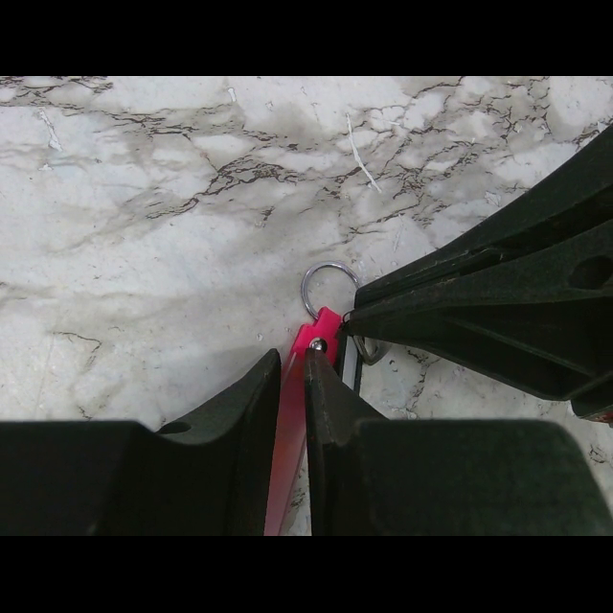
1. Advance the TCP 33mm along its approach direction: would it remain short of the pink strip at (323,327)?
No
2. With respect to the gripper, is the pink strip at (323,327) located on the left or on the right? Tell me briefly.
Right.
